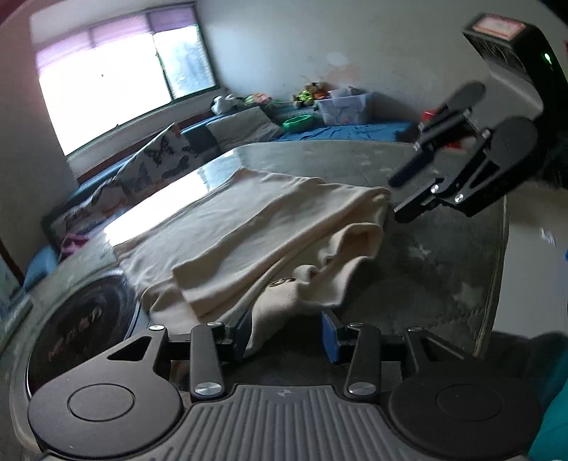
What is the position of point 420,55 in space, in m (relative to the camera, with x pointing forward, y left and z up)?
(1.369, -1.005, 1.448)

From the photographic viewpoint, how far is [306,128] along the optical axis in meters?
2.10

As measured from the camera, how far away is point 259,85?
2495 millimetres

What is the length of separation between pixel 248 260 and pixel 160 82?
10.274 feet

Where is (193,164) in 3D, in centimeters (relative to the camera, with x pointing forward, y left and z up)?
(189.6, 71.9, 66.2)

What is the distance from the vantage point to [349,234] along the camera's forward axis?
20.8cm

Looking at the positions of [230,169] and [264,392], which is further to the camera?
[230,169]

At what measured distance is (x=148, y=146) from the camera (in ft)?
5.42

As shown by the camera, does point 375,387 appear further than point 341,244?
No

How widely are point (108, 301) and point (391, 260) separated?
1.087 feet

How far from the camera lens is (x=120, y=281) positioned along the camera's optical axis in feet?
1.02

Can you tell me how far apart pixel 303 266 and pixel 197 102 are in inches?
123.63

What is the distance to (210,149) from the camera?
209.2 cm

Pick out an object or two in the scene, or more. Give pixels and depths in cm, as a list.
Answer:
- cream garment (248, 227): 27.5 cm
- tabletop (418, 255): 20.5 cm

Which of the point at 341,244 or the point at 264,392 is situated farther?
the point at 341,244

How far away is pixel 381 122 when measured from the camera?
1.82m

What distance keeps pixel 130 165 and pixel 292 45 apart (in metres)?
1.81

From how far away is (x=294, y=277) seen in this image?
7.70 inches
